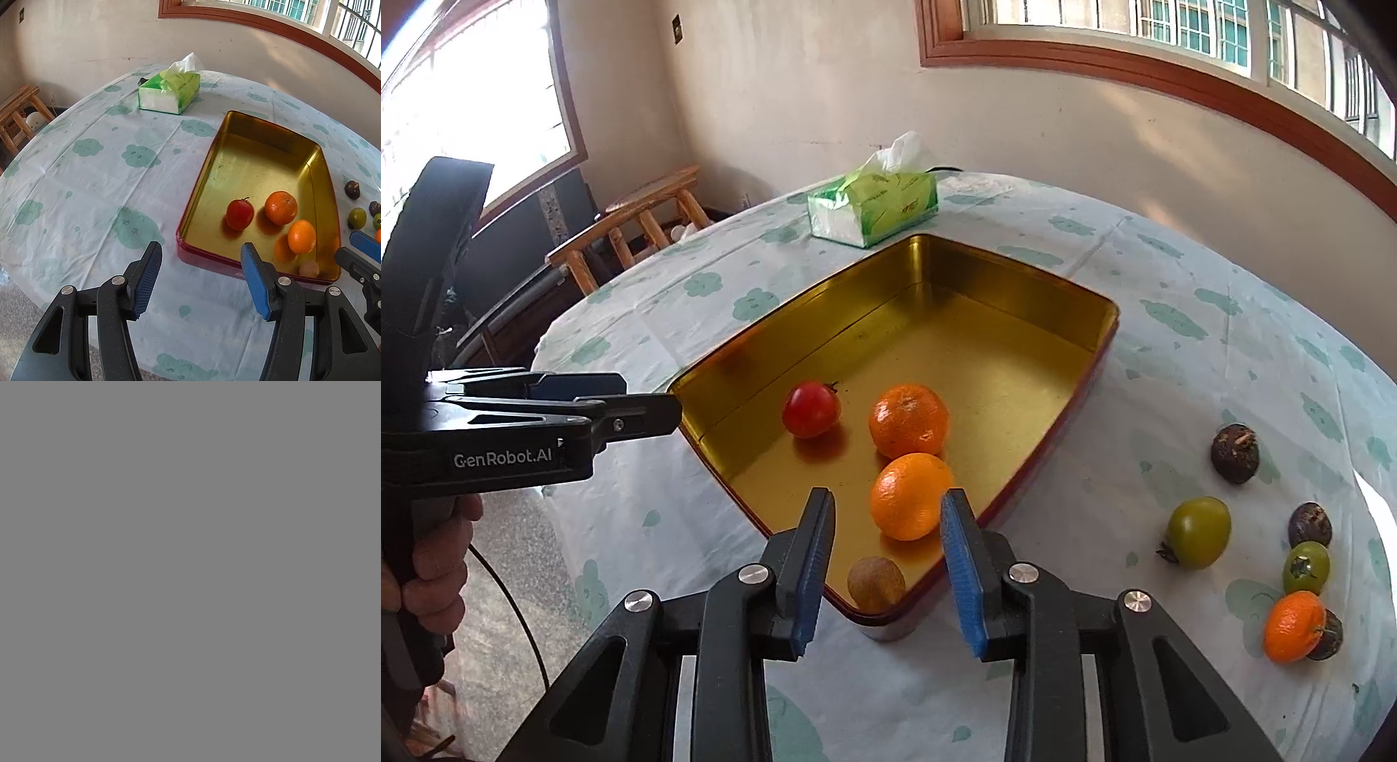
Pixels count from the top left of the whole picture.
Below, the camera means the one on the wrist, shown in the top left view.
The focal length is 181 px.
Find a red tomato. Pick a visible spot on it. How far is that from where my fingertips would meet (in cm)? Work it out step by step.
Where the fingertips would meet: pixel (200, 245), depth ≈ 13.1 cm
Red tomato: pixel (239, 214), depth ≈ 19.0 cm
Forward = object depth − fingertip depth = 19.0 − 13.1 = 5.9 cm
Right of the fingertips ≈ 4.2 cm
Down from the fingertips ≈ -1.9 cm
Total distance = √(forward² + right² + down²) = √(5.9² + 4.2² + (-1.9)²) = 7.5 cm
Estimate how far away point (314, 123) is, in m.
0.41
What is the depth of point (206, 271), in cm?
17.6
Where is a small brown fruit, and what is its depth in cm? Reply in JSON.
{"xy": [309, 268], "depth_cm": 16.6}
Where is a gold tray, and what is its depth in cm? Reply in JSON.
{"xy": [258, 129], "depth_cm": 28.0}
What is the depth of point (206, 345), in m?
0.13
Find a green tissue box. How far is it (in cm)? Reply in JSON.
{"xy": [169, 92], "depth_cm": 29.4}
